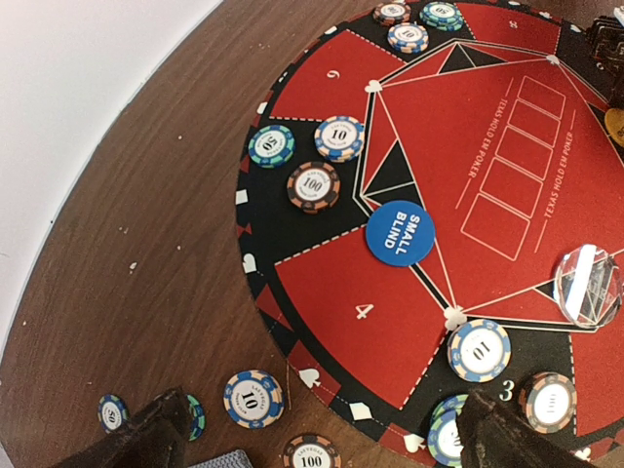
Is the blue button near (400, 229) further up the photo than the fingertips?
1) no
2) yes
2
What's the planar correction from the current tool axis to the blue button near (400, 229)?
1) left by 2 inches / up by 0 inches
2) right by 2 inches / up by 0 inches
2
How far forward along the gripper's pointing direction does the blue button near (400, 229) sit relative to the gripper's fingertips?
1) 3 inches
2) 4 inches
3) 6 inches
3
